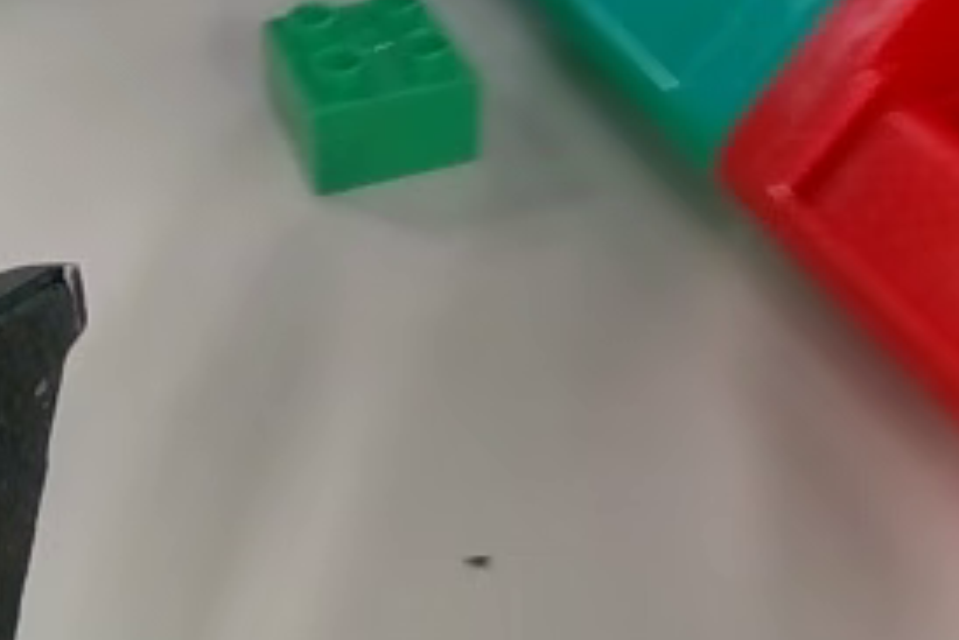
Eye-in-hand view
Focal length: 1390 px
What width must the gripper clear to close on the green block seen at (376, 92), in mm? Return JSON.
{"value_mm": 37}
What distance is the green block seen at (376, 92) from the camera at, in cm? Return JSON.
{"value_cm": 24.6}
